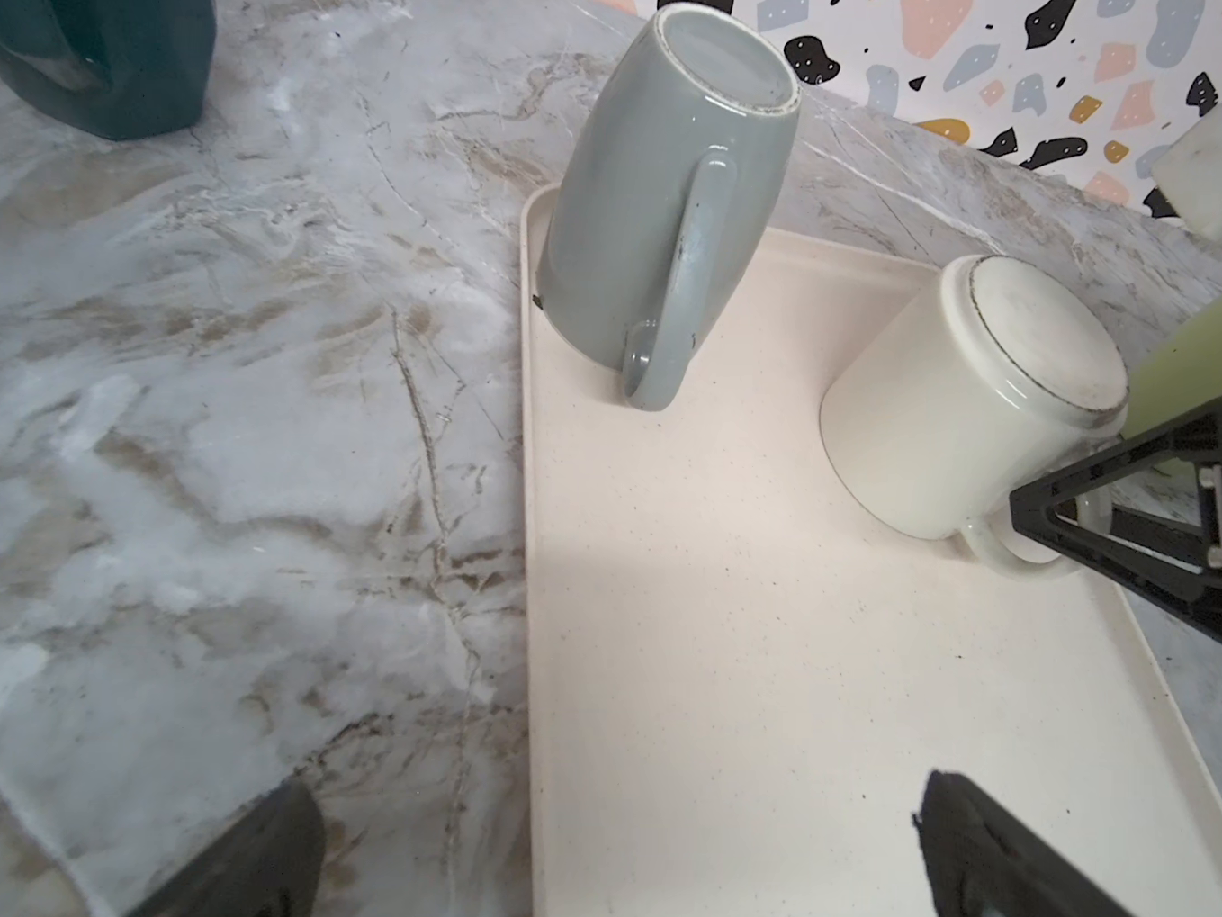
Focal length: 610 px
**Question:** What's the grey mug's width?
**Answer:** Roughly 7.1 centimeters.

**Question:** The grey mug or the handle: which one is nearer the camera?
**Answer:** The grey mug.

